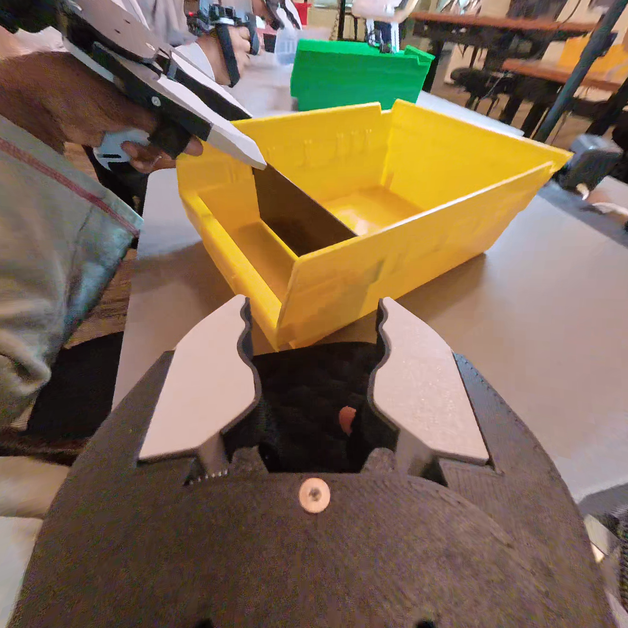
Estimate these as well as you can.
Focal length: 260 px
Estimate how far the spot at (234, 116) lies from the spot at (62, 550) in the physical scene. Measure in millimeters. 317 millimeters
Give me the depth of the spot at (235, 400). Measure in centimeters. 7.3 centimeters
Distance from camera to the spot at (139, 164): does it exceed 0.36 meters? No
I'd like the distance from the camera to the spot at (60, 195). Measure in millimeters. 219 millimeters
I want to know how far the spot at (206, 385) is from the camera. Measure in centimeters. 7.7 centimeters
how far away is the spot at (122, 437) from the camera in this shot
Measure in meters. 0.064 meters
